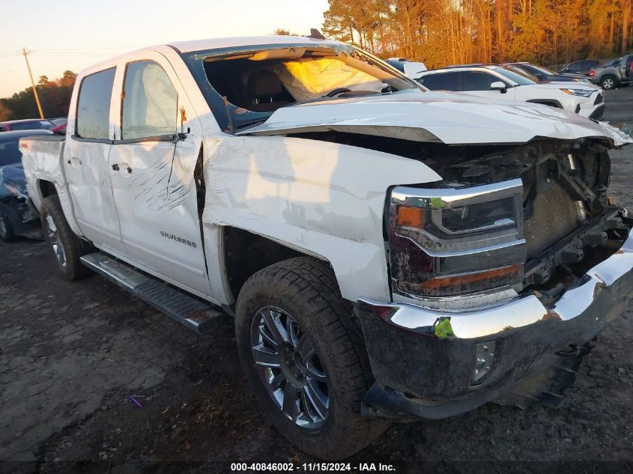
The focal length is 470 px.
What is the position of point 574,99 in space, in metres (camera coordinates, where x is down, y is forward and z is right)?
(-3.12, 10.73, 5.85)

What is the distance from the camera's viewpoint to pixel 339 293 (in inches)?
80.5

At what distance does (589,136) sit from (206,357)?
2.67m

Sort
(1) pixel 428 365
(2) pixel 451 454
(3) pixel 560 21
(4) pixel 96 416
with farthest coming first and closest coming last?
(3) pixel 560 21 > (4) pixel 96 416 > (2) pixel 451 454 > (1) pixel 428 365

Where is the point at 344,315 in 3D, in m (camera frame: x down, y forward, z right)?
(0.33, 1.98, 0.12)

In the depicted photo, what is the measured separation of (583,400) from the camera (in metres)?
2.48

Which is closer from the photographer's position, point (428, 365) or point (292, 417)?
point (428, 365)

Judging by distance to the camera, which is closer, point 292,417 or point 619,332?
point 292,417

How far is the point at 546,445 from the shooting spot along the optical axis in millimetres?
2209

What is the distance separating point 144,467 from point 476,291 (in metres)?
1.82

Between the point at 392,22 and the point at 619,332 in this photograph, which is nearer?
the point at 619,332

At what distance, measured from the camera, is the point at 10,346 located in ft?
12.5

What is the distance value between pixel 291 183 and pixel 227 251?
708 millimetres

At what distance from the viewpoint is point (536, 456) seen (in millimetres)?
2152

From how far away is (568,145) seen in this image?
87.1 inches

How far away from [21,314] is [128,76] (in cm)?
260

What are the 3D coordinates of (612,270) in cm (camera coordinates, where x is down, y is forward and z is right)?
(15, 211, 131)

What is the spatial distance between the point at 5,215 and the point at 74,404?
209 inches

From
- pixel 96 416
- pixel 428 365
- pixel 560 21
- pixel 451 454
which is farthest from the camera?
pixel 560 21

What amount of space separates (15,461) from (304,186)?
2100 millimetres

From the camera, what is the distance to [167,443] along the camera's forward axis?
2496mm

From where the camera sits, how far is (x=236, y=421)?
2.61 m

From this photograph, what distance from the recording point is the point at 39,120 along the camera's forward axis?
18953mm
